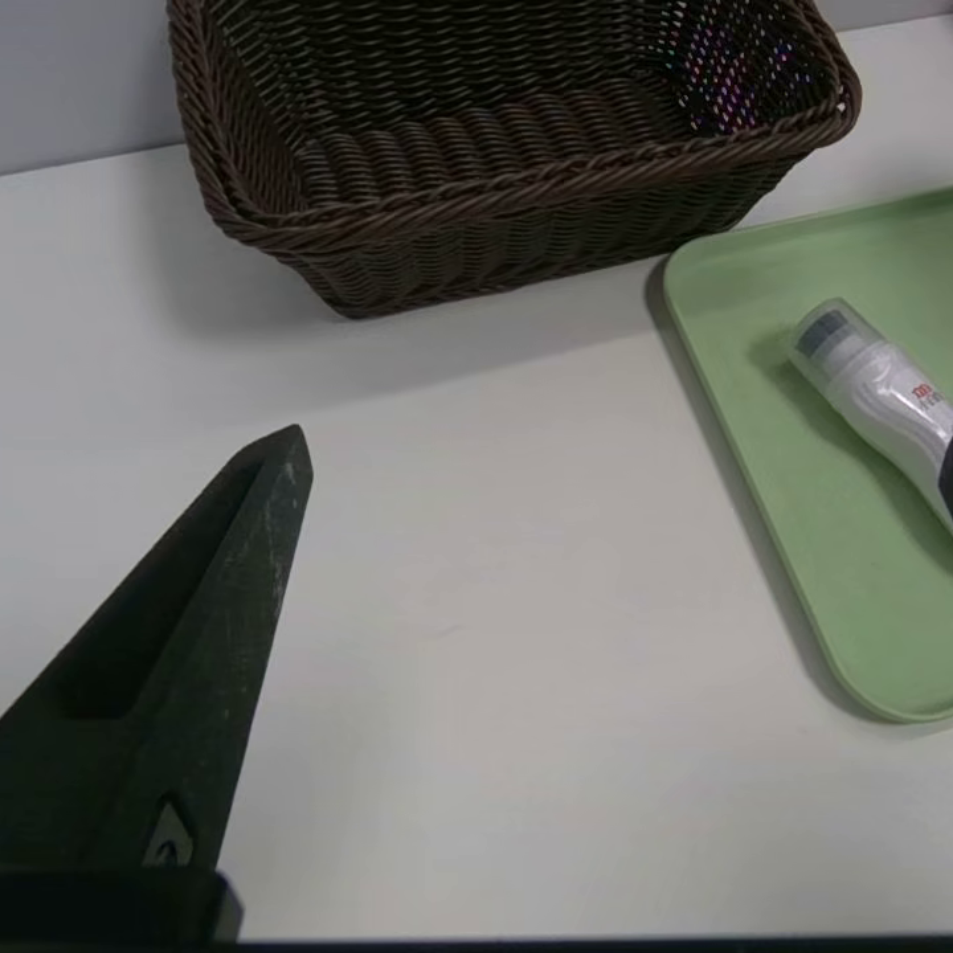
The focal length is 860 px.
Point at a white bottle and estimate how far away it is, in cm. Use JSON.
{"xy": [855, 365], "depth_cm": 39.0}
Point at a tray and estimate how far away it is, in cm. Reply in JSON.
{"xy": [943, 260], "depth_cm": 46.9}
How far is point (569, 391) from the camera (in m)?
0.42
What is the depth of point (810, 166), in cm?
51.0
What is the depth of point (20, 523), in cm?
38.5
